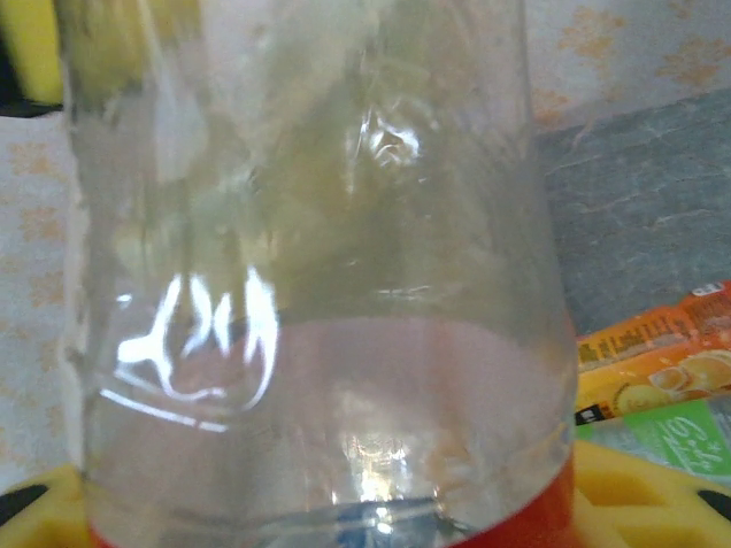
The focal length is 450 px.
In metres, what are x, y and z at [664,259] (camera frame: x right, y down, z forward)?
(0.236, -0.012, 0.348)

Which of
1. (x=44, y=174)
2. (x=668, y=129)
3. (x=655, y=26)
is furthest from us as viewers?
(x=44, y=174)

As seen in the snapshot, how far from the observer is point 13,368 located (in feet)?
2.04

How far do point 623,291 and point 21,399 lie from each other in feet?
2.48

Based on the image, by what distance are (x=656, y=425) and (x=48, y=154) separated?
797 mm

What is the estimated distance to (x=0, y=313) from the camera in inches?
24.20

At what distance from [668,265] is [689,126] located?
15.6cm

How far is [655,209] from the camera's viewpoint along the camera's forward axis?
37.8cm

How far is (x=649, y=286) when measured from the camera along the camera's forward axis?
1.125 ft

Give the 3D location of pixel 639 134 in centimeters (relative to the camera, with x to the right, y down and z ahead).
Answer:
(27.1, -13.7, 43.5)

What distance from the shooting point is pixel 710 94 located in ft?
1.35

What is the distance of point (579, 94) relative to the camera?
0.47 meters

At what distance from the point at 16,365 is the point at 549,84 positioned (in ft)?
2.53

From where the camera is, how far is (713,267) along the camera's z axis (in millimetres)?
322

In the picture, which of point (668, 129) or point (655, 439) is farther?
point (668, 129)

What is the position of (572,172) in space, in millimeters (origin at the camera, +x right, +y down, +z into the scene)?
(215, -105, 459)

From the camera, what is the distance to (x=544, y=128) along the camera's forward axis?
51.6 cm

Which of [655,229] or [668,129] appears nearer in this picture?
[655,229]

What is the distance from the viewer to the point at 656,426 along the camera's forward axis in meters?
0.24

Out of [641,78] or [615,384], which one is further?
[641,78]

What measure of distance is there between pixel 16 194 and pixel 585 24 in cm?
74.0

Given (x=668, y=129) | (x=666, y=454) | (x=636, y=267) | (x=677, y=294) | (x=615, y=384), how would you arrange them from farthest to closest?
(x=668, y=129) > (x=636, y=267) > (x=677, y=294) > (x=615, y=384) > (x=666, y=454)
